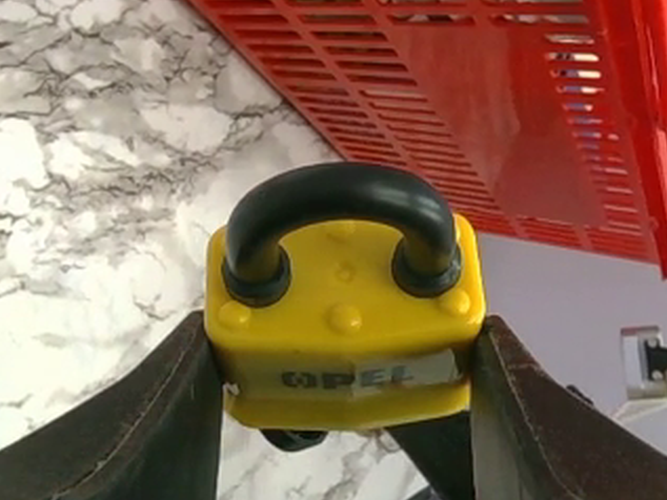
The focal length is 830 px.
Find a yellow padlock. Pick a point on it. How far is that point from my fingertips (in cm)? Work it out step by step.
Where the fingertips would meet: at (351, 330), depth ≈ 14.9 cm
Yellow padlock: at (346, 284), depth ≈ 12.9 cm
Ahead = object depth - fingertip depth = 12.9 - 14.9 = -2.0 cm
Right of the fingertips ≈ 0.0 cm
Down from the fingertips ≈ -1.0 cm
Distance = √(ahead² + right² + down²) = √((-2.0)² + 0.0² + (-1.0)²) = 2.2 cm
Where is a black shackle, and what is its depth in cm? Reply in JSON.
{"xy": [322, 194], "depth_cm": 10.6}
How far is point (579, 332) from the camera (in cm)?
82.7
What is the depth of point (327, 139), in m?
0.577
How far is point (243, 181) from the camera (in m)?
0.486
